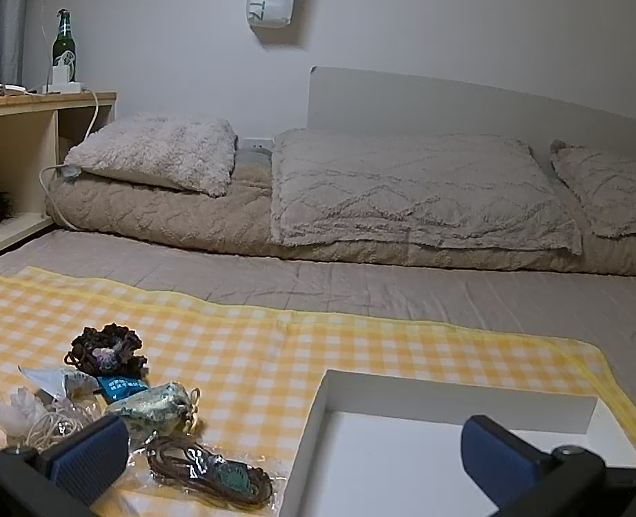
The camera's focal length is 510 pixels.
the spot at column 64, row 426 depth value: 15.1 inches
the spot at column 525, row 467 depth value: 3.6 inches
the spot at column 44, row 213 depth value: 42.6 inches
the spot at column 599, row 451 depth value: 18.2 inches
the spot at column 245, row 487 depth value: 15.8 inches
